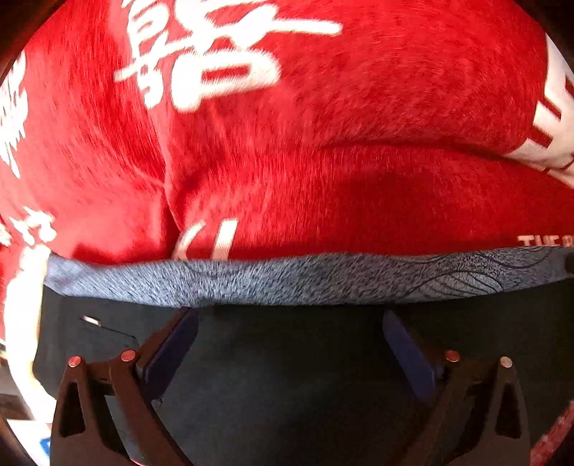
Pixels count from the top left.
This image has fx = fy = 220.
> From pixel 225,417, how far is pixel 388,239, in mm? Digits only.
144
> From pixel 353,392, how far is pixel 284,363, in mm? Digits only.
42
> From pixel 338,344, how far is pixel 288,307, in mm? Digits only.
34
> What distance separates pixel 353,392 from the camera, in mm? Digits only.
96
